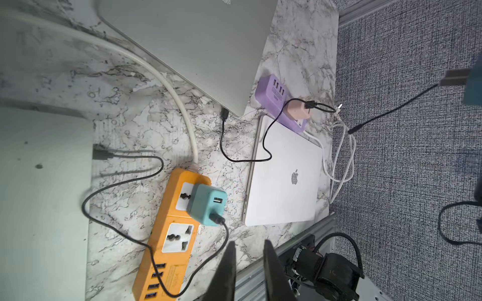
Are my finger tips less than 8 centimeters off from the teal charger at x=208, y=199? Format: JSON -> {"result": false}
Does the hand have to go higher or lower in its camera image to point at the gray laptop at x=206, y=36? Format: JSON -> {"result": "up"}
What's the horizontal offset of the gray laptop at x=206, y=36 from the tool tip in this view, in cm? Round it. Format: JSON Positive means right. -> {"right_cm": -6}
